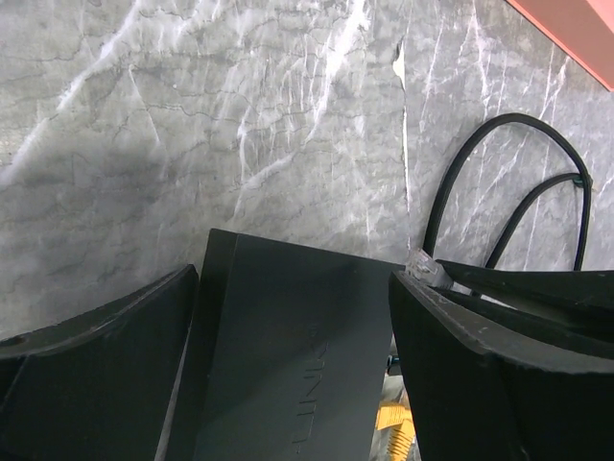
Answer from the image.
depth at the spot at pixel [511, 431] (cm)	6.3
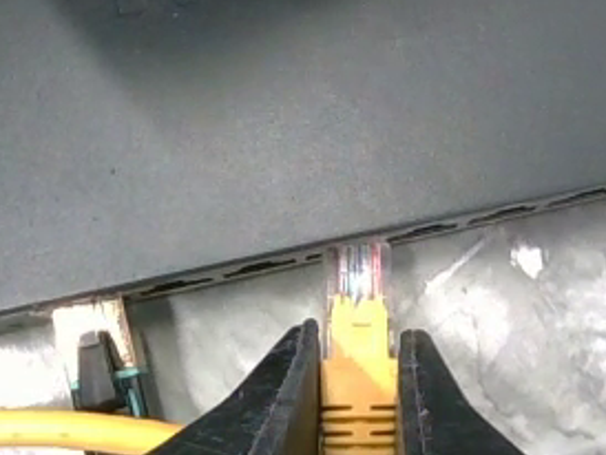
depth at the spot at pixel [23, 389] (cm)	16.2
